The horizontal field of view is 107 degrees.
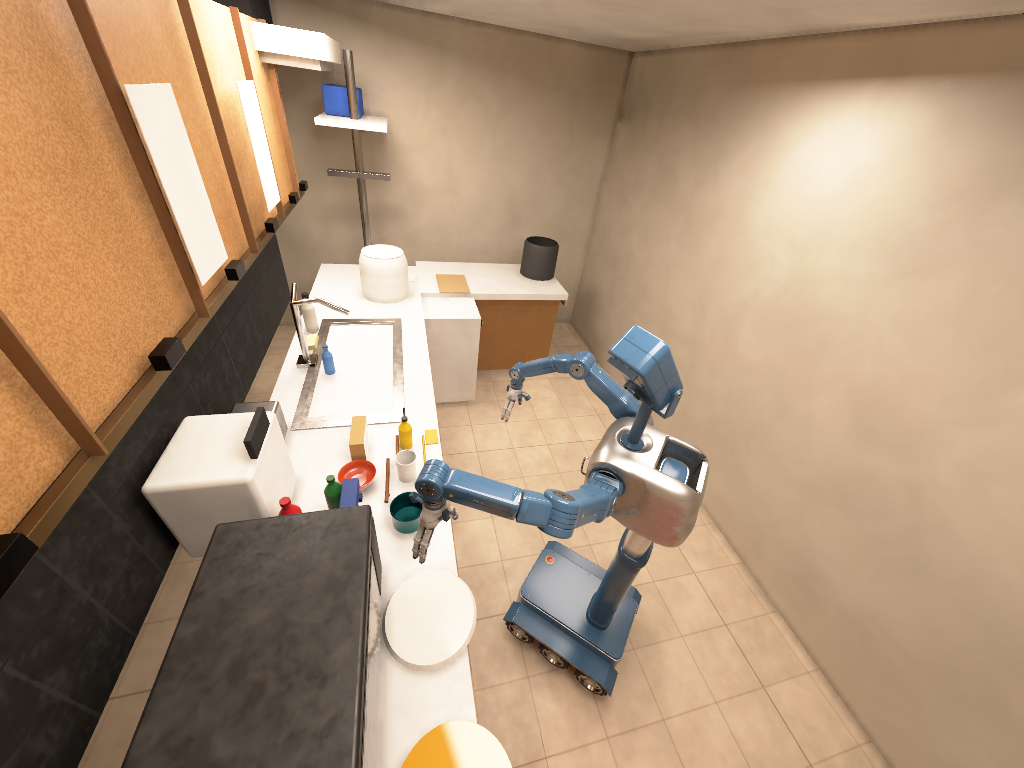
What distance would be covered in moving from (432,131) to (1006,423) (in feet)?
13.070

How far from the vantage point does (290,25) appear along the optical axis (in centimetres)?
278.5

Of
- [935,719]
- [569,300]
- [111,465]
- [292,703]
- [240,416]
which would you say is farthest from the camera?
[569,300]

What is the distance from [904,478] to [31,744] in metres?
2.869

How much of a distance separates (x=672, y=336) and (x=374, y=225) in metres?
2.961

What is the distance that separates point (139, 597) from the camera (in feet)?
3.638

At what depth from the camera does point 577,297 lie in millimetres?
4734

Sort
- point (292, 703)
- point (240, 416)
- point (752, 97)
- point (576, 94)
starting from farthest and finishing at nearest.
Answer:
point (576, 94), point (752, 97), point (240, 416), point (292, 703)

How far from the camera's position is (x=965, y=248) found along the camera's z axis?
1454 millimetres

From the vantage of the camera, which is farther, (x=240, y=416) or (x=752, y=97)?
(x=752, y=97)

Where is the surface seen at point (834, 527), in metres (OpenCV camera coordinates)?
(1.659, 0.738, 1.962)

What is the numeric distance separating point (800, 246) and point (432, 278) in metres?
2.627

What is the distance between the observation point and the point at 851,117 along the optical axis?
1.794 m

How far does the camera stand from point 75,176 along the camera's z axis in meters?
0.893

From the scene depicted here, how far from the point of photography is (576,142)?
145.97 inches

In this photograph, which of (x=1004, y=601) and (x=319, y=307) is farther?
(x=319, y=307)

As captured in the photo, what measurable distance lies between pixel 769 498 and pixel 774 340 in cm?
95.3

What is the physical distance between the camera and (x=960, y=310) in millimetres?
1476

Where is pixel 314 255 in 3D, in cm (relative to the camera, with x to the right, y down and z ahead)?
(-195.2, -127.0, 376.9)

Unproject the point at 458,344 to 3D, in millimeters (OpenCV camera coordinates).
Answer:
(-432, -319, 3082)

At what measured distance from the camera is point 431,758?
94.3cm

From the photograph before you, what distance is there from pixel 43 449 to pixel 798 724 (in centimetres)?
302.3

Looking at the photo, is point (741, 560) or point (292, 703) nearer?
point (292, 703)
